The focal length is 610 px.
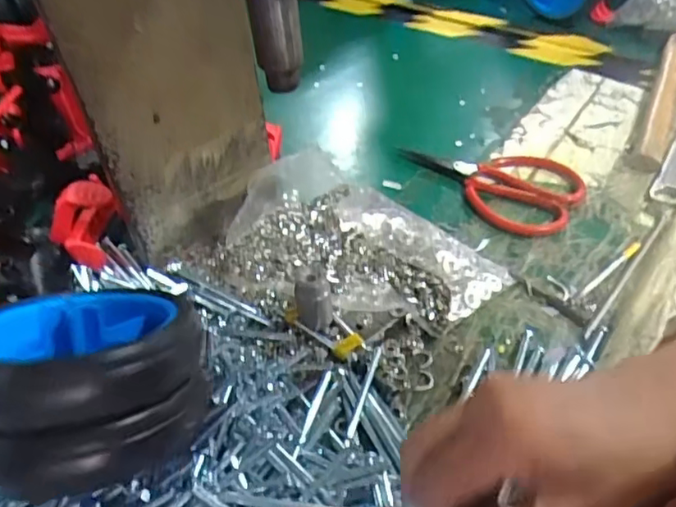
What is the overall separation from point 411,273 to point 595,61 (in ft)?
1.44

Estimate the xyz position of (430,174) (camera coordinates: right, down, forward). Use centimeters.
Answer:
(9.4, -8.1, 62.4)

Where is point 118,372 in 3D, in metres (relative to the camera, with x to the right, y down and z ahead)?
(-0.107, 0.058, 0.296)

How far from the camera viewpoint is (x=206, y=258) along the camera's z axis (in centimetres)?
53.8

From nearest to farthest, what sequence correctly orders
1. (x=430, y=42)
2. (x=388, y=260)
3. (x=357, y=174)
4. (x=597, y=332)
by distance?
(x=597, y=332)
(x=388, y=260)
(x=357, y=174)
(x=430, y=42)

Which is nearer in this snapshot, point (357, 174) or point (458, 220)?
point (458, 220)

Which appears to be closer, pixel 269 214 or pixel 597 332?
pixel 597 332

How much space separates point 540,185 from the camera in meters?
0.59

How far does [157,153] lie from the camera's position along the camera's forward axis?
481mm

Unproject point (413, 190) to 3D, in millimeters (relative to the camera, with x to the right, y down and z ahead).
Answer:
(75, -62, 606)

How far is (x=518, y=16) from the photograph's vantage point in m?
0.86

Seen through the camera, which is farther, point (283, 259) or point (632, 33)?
point (632, 33)

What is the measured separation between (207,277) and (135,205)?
8.4 centimetres

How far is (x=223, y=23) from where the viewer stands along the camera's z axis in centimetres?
41.6

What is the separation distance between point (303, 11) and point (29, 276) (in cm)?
67.6

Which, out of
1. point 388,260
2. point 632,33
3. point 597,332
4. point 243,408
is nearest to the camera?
point 243,408

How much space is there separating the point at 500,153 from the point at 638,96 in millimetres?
192

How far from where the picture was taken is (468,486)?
0.796 feet

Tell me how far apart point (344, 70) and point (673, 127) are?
1.247ft

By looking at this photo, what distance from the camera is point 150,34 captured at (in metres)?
0.42

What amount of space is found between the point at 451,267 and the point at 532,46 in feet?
1.40

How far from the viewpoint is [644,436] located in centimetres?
25.0

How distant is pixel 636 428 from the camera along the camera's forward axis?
0.25 metres
